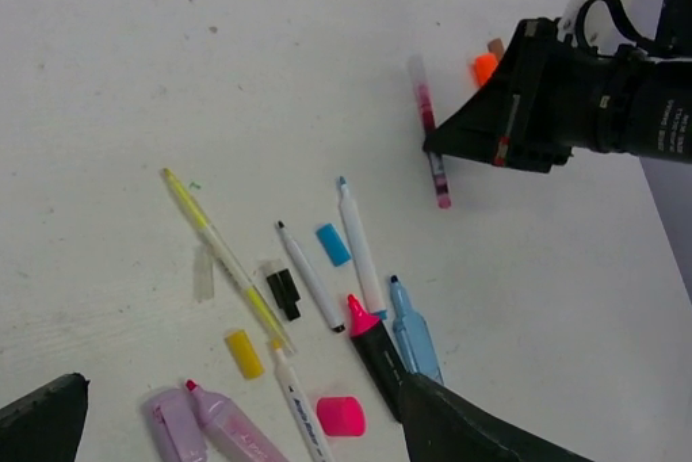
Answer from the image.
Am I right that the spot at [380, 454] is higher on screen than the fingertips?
No.

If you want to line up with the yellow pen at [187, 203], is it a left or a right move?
Confirmed: left.

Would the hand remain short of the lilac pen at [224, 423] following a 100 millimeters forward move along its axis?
No.

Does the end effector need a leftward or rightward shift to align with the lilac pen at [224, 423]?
My answer: left.

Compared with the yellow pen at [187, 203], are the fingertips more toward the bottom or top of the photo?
The fingertips are closer to the bottom edge than the yellow pen at [187, 203].

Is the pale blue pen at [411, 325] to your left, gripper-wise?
No.

